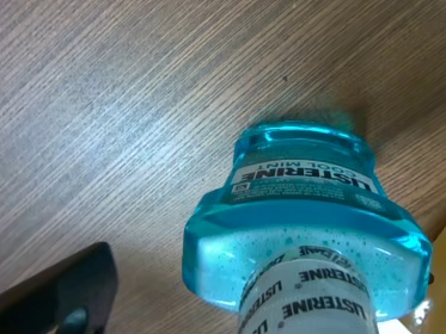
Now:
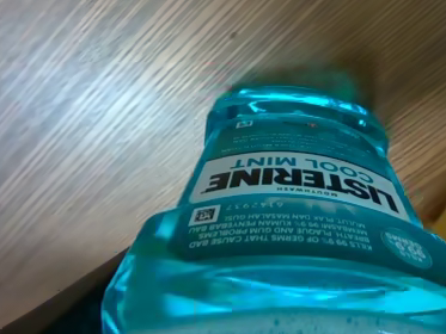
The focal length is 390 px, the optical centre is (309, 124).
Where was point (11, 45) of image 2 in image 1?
[118, 76]
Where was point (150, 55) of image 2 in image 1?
[219, 89]
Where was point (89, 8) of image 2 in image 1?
[180, 52]
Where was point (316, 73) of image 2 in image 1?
[345, 110]
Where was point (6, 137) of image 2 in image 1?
[98, 146]
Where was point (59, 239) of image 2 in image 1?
[122, 236]
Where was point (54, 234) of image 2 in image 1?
[119, 231]
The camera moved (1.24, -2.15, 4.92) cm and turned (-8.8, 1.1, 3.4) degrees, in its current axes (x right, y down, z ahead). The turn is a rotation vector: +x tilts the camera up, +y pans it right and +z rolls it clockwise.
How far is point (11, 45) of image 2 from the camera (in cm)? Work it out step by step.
Same point in image 1: (118, 76)
Lens distortion: small
Corrected for the turn = (118, 76) rotated by (8.8, -1.1, -3.4) degrees = (98, 25)
Parallax in x = 98 - 11 = 87 px
Pixels from centre = 98 - 309 = -211 px
Depth = (focal length × move right - pixels from centre × move ahead) / parallax = (390 × 1.24 - (-211) × 4.92) / 87 = (483.6 - (-1038.12)) / 87 = 1521.72 / 87 = 17.5 cm
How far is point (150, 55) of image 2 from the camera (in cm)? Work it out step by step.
Same point in image 1: (219, 89)
Lens distortion: small
Corrected for the turn = (219, 89) rotated by (8.8, -1.1, -3.4) degrees = (205, 33)
Parallax in x = 205 - 150 = 55 px
Pixels from centre = 205 - 309 = -104 px
Depth = (focal length × move right - pixels from centre × move ahead) / parallax = (390 × 1.24 - (-104) × 4.92) / 55 = (483.6 - (-511.68)) / 55 = 995.28 / 55 = 18.1 cm
